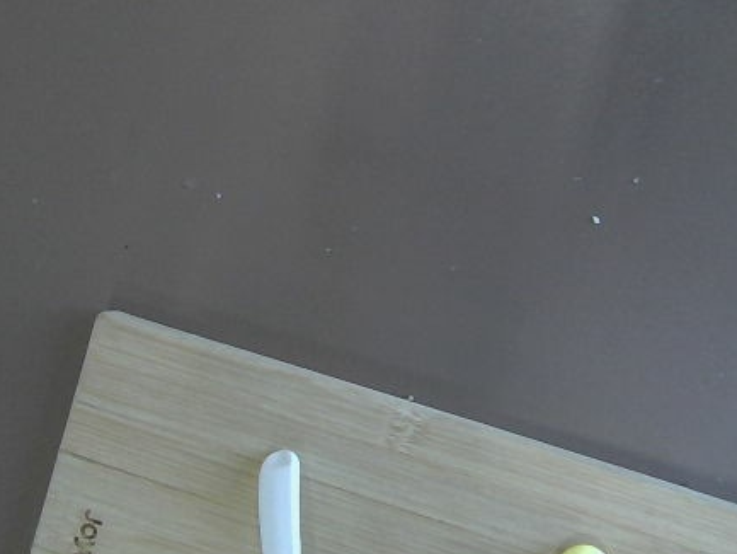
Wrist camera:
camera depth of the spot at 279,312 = 35.2 centimeters
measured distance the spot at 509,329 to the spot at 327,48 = 14.7 centimeters
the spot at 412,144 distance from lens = 34.5 centimeters
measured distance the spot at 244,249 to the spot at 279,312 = 3.3 centimeters
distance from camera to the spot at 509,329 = 33.6 centimeters
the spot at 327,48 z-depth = 35.1 centimeters
